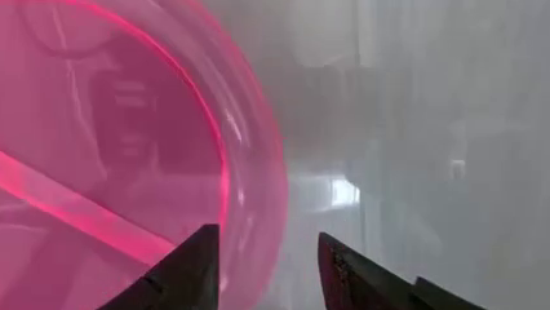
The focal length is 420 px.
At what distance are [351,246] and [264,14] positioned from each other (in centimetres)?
8.5

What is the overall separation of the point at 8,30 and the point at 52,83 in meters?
0.020

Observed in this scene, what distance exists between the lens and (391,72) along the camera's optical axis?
5.27 inches

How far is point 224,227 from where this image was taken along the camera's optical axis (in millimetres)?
146

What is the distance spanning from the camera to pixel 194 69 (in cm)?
12.8

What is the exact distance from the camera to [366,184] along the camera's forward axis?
14.6 centimetres

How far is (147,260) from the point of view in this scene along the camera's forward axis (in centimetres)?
14.4

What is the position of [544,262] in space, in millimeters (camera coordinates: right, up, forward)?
(96, -39, 161)

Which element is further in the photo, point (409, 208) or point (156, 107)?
point (409, 208)

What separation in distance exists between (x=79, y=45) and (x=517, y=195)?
15.1cm

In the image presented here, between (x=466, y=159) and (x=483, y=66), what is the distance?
3.0 cm

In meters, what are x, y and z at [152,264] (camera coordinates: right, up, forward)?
(-0.044, -0.039, 0.144)

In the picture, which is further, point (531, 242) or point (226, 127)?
point (531, 242)

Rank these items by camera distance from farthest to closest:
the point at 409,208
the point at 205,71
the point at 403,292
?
1. the point at 409,208
2. the point at 205,71
3. the point at 403,292

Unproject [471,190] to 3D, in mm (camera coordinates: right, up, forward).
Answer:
(66, -12, 149)

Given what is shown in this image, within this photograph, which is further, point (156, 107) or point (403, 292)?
point (156, 107)

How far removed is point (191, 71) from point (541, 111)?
0.360ft

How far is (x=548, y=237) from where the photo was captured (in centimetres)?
15.7

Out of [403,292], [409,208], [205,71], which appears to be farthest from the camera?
[409,208]

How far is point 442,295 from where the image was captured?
0.071 meters

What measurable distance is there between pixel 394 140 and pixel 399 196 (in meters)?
0.021

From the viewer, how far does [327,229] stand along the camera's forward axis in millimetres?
151

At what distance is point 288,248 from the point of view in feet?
0.500
